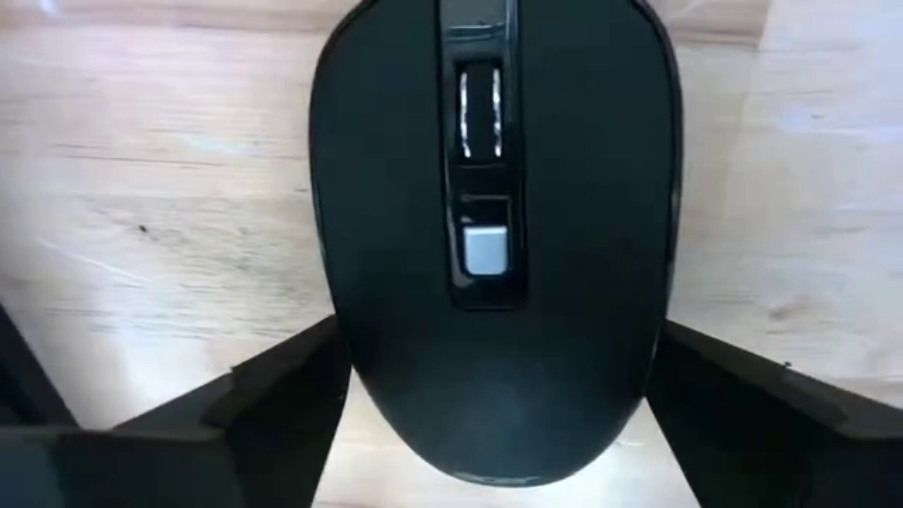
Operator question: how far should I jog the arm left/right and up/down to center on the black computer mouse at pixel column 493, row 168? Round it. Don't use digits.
Left: zero centimetres, then up: four centimetres

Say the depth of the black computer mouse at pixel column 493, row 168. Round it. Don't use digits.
Eight centimetres

